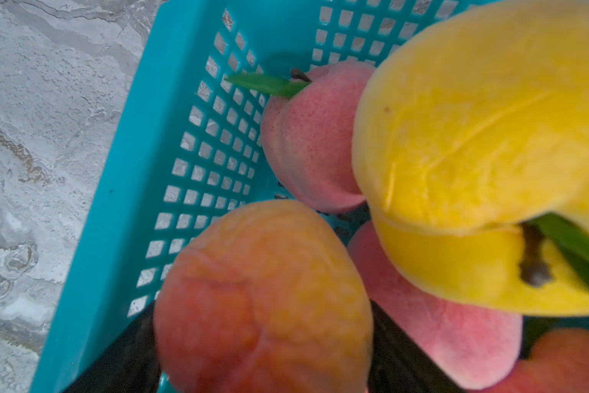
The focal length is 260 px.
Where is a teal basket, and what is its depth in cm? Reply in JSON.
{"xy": [276, 12], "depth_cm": 13.3}
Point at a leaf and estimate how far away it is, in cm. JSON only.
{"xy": [273, 85], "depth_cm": 12.5}
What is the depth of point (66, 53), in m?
0.22
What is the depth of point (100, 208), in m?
0.09
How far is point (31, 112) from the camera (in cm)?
21.7
